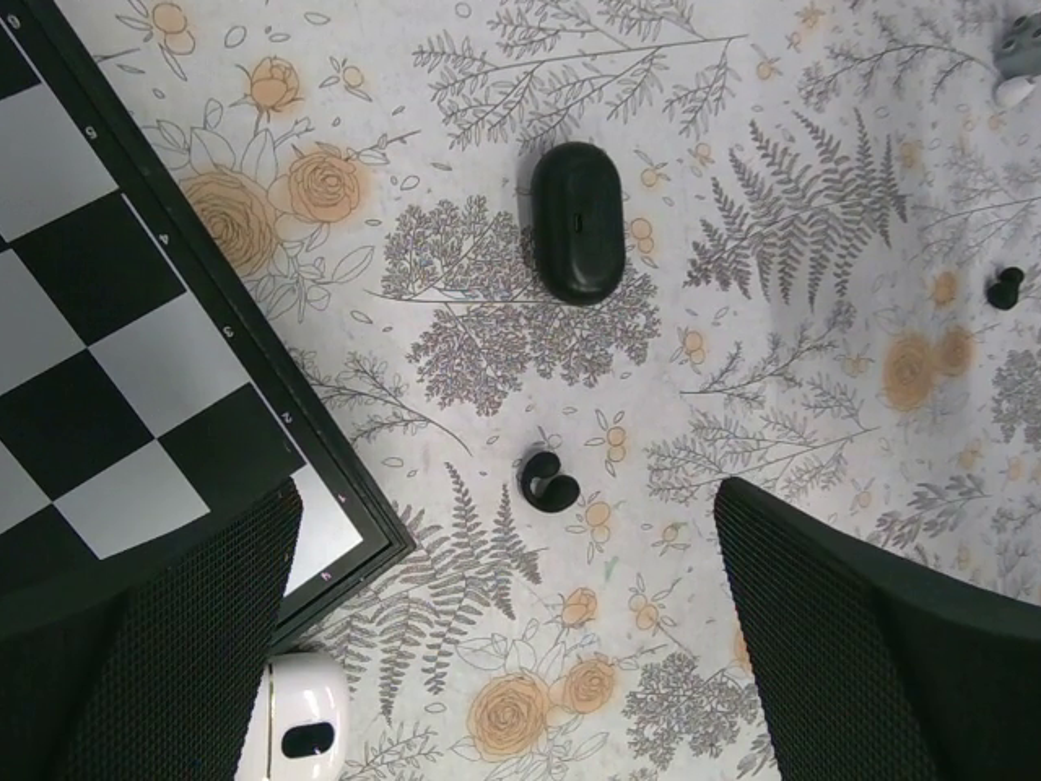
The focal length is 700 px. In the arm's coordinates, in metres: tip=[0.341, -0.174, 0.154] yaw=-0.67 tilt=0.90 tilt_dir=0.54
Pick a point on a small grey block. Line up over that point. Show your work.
Small grey block: pixel (1038, 36)
Where the gripper would land: (369, 428)
Error right in the picture ≈ 0.372 m
Error up in the picture ≈ 0.213 m
Picture right, in the arm's axes = (cos(yaw), sin(yaw)) = (cos(-0.67), sin(-0.67)) = (0.784, -0.621)
Picture up, in the arm's axes = (-sin(yaw), cos(yaw)) = (0.621, 0.784)
Move = error right * picture right + error up * picture up = 0.372 * (0.784, -0.621) + 0.213 * (0.621, 0.784) = (0.424, -0.064) m
Target = tip + move = (0.341, -0.174) + (0.424, -0.064) = (0.765, -0.238) m
Distance to move = sqrt(0.424^2 + (-0.064)^2) = 0.429 m
Lined up to begin with (within 0.02 m)? 0.429 >= 0.02, so no
